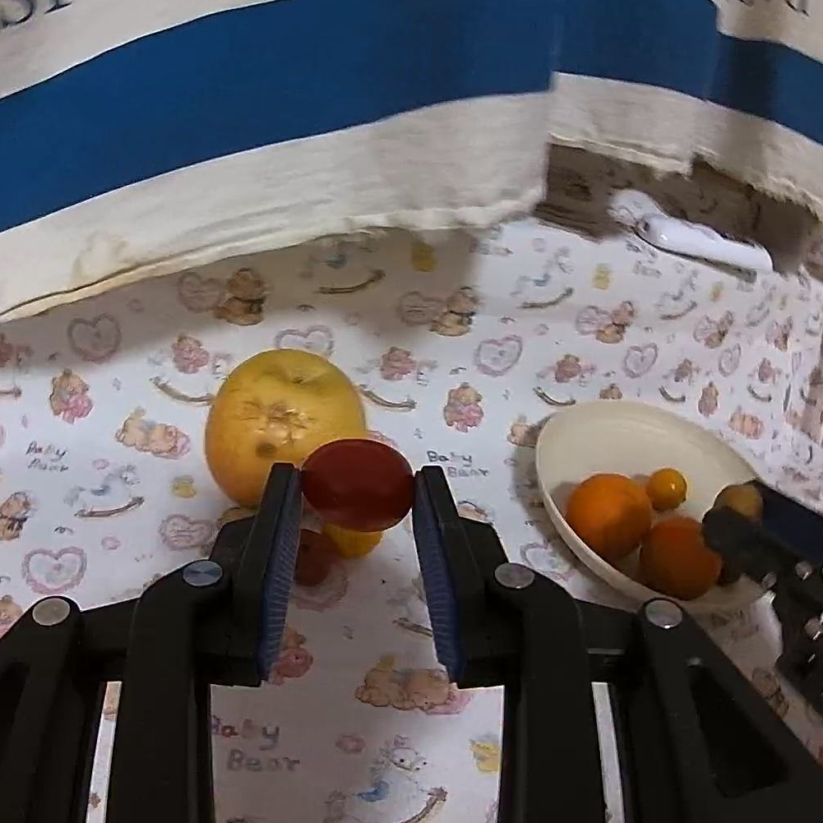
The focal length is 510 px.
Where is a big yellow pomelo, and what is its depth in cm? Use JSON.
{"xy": [287, 402], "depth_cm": 23.6}
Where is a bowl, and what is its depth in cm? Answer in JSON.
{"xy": [630, 439], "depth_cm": 33.4}
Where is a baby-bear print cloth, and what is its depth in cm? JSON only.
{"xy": [22, 461], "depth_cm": 26.5}
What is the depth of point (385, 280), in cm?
29.3
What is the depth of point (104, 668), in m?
0.060
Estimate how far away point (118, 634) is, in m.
0.064
